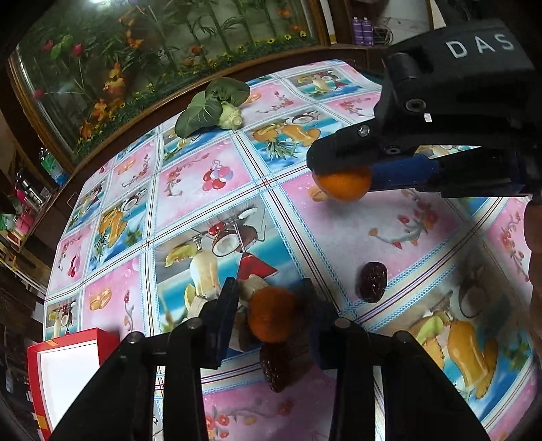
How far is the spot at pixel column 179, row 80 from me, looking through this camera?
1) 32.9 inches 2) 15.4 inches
1

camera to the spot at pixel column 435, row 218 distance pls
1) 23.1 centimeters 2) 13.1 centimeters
2

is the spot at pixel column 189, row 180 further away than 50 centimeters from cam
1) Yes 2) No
2

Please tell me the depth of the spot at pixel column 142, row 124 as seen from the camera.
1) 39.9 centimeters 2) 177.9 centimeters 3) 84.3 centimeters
3

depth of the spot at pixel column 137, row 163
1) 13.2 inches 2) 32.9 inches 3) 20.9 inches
1

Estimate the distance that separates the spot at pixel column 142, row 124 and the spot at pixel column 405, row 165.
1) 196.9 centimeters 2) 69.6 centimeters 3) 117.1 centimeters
3

